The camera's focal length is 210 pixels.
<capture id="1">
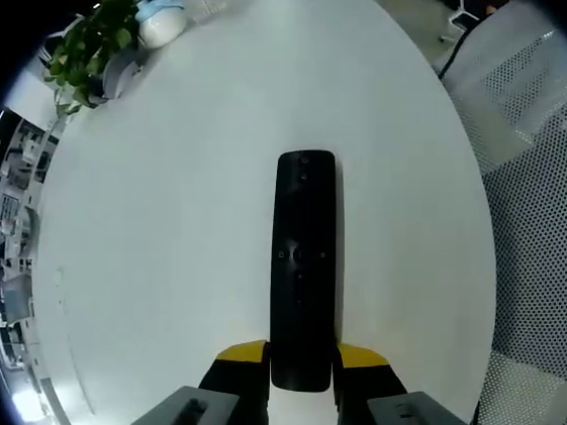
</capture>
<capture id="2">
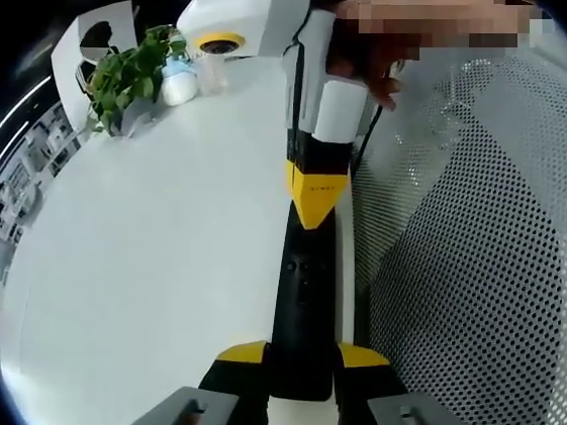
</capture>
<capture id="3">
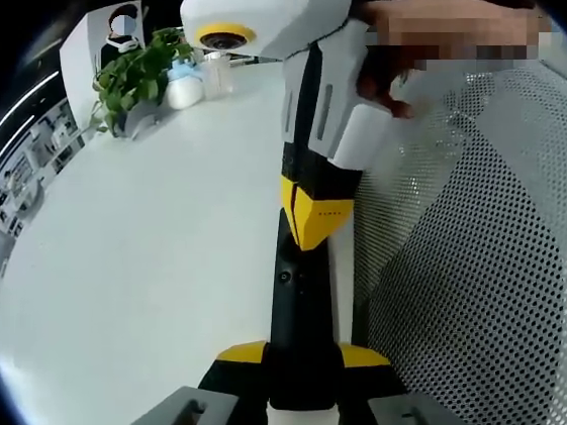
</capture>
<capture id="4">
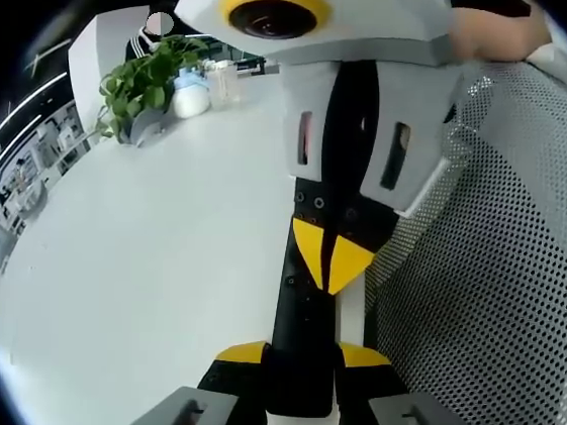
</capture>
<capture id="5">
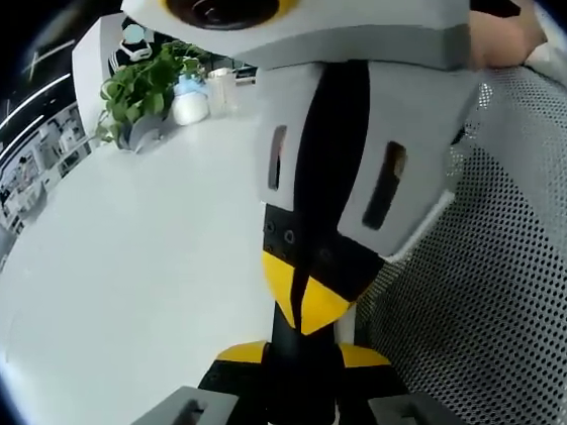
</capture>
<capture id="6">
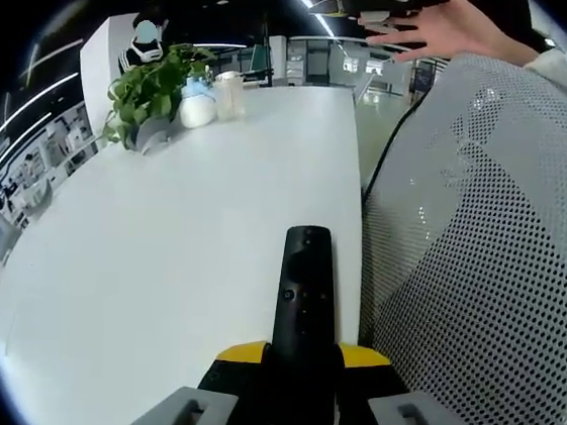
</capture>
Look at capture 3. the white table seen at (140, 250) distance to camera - 187 mm
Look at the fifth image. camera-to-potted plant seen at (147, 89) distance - 414 mm
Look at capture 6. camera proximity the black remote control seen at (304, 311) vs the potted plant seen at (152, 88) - the black remote control
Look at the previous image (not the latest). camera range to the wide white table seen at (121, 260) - 186 mm
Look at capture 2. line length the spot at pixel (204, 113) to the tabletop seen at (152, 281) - 365 mm
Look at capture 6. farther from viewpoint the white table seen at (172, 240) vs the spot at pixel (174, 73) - the spot at pixel (174, 73)
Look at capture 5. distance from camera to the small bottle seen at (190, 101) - 498 mm
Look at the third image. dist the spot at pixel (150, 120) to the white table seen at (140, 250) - 425 mm
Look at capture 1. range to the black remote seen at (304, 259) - 112 mm
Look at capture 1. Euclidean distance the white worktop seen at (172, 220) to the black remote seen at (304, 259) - 123 mm
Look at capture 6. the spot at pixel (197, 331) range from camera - 131 mm
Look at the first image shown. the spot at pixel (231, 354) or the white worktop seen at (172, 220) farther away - the white worktop seen at (172, 220)
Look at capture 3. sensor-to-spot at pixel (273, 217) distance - 199 mm
